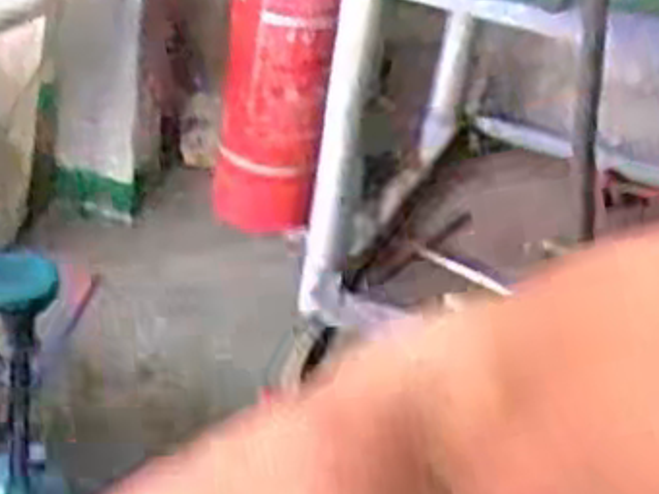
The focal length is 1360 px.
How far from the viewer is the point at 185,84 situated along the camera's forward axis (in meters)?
1.78

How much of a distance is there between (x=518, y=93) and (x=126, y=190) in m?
0.52

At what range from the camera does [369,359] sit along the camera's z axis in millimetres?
240

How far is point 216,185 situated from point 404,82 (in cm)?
25.8

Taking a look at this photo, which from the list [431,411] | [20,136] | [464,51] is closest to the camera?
[431,411]

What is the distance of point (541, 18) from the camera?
3.746ft

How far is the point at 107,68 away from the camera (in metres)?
1.51

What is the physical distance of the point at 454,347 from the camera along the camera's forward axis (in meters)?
0.25

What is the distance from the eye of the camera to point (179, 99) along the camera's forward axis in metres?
1.79

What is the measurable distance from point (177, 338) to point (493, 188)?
439 millimetres

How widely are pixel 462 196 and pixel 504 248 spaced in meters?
0.13

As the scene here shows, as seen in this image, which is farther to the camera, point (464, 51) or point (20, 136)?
point (464, 51)

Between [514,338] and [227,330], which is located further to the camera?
[227,330]

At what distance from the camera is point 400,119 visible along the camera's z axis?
1.67m

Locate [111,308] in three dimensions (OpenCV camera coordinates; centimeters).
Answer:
(-23.0, 6.5, 141.8)

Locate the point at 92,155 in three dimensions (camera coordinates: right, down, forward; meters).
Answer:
(-0.275, -0.105, 1.564)

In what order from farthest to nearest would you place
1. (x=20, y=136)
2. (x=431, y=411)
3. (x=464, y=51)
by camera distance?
(x=464, y=51), (x=20, y=136), (x=431, y=411)

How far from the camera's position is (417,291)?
4.661 feet

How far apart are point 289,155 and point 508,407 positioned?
1.44 meters

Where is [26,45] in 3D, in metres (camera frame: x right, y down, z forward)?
(-0.298, -0.198, 1.326)

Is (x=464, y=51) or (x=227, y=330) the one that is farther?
(x=464, y=51)

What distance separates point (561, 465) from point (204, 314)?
1246 mm

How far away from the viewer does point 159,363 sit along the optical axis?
141.6 centimetres
